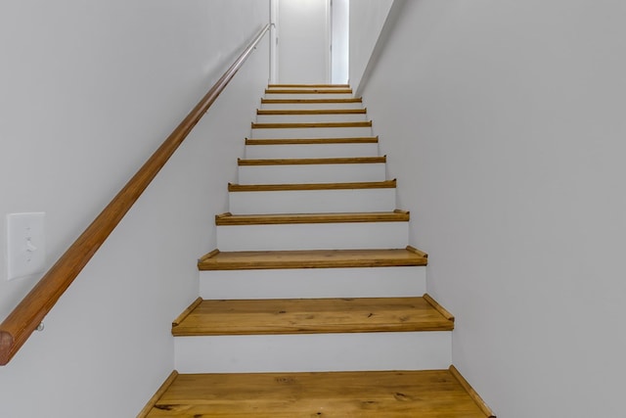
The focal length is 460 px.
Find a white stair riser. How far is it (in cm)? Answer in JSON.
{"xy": [313, 352], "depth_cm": 146.8}
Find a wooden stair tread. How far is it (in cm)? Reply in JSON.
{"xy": [311, 317], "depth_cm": 152.5}
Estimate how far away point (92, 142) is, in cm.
101.2
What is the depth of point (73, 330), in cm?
96.5
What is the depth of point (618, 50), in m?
0.814
